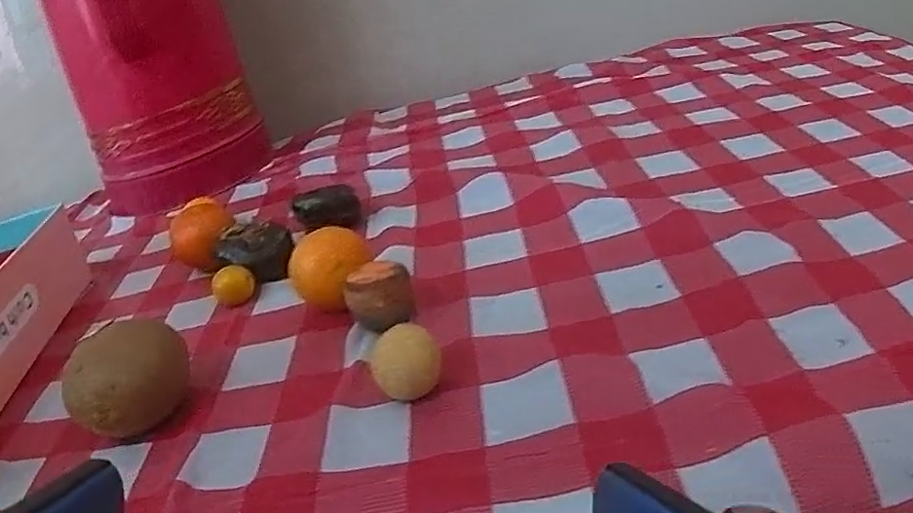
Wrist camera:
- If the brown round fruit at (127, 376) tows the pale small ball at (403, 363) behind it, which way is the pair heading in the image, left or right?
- left
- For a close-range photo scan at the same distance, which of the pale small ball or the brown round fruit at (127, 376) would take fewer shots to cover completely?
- the pale small ball
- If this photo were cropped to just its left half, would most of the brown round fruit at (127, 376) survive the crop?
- yes
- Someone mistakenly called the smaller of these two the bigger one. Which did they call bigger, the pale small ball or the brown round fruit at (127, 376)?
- the pale small ball
